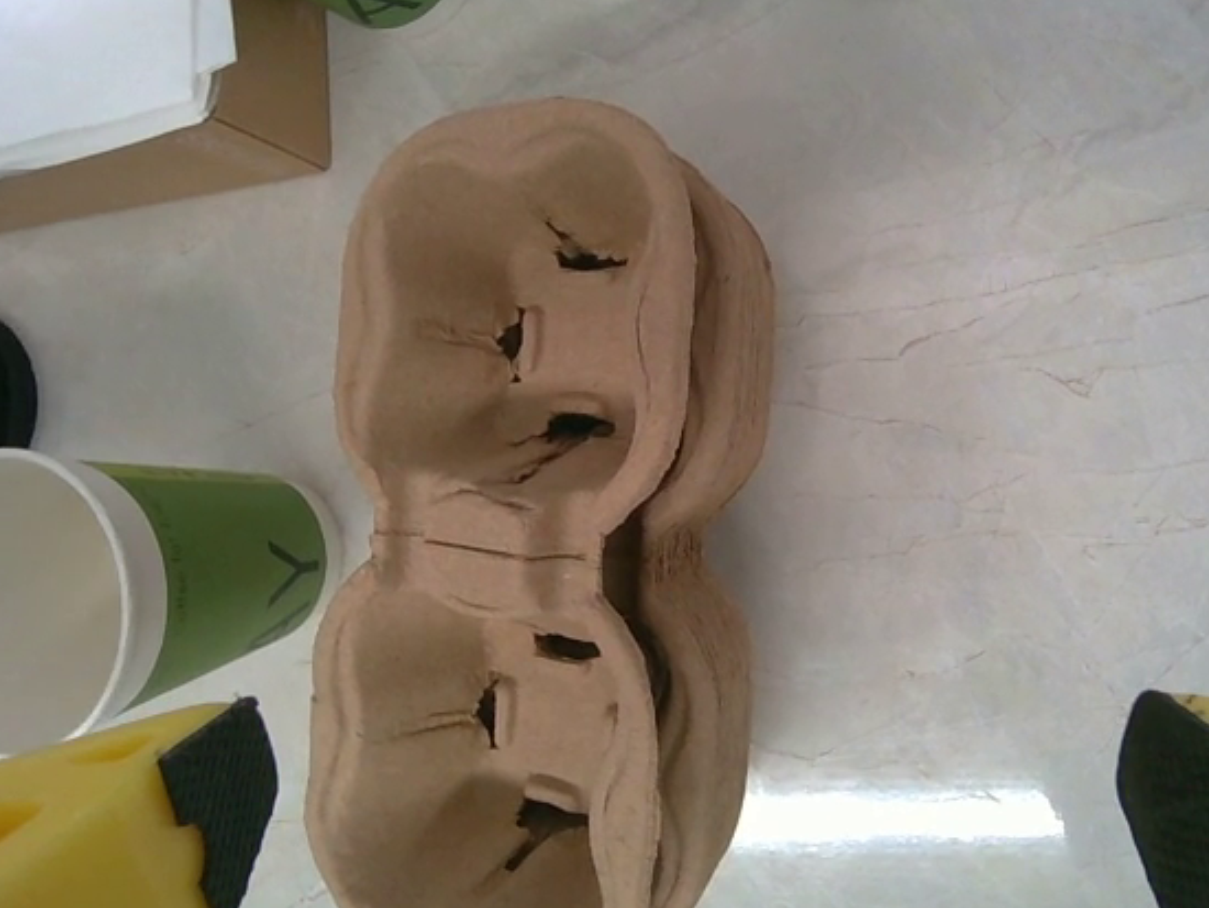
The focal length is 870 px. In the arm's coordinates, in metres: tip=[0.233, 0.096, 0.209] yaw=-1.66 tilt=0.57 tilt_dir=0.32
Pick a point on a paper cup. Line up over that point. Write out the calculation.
Paper cup: pixel (135, 579)
Spot straight below the gripper: (842, 559)
Error right in the image ≈ -0.177 m
Error up in the image ≈ 0.002 m
Image right, in the arm's axes = (cos(yaw), sin(yaw)) = (cos(-1.66), sin(-1.66)) = (-0.089, -0.996)
Image up, in the arm's axes = (-sin(yaw), cos(yaw)) = (0.996, -0.089)
Move = error right × image right + error up × image up = -0.177 × (-0.089, -0.996) + 0.002 × (0.996, -0.089) = (0.018, 0.176) m
Target = tip + move = (0.233, 0.096) + (0.018, 0.176) = (0.251, 0.272) m
Length of the move = √(0.018² + 0.176²) = 0.177 m
Lined up to begin with (within 0.02 m)? 0.177 ≥ 0.02, so no
